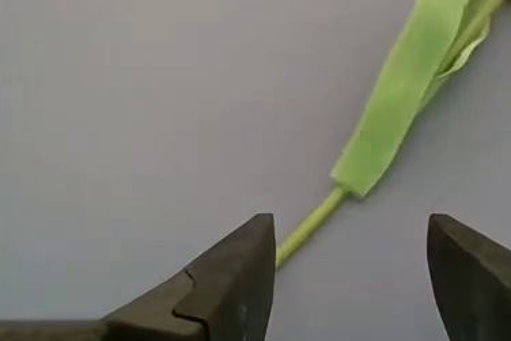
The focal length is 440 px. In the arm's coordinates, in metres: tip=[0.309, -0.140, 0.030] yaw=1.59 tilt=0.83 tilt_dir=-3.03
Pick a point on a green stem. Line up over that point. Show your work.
Green stem: pixel (310, 224)
Where the gripper would land: (355, 265)
Offset right in the image ~ -0.014 m
Offset up in the image ~ 0.013 m
Image right, in the arm's axes = (cos(yaw), sin(yaw)) = (cos(1.59), sin(1.59)) = (-0.019, 1.000)
Image up, in the arm's axes = (-sin(yaw), cos(yaw)) = (-1.000, -0.019)
Move = offset right * image right + offset up * image up = -0.014 * (-0.019, 1.000) + 0.013 * (-1.000, -0.019) = (-0.013, -0.014) m
New position = tip + move = (0.309, -0.140) + (-0.013, -0.014) = (0.296, -0.154) m
Length of the move = sqrt((-0.013)**2 + (-0.014)**2) = 0.019 m
Lined up to begin with (within 0.02 m)? 0.019 < 0.02, so yes
